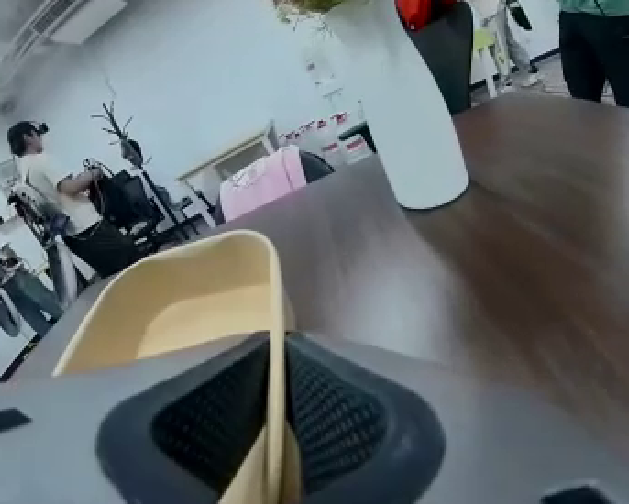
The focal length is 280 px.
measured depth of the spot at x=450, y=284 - 0.2 m
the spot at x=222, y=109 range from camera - 2.7 m
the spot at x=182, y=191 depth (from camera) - 3.2 m
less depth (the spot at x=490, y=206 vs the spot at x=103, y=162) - the spot at x=490, y=206
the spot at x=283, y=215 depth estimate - 0.5 m
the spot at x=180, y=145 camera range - 2.9 m
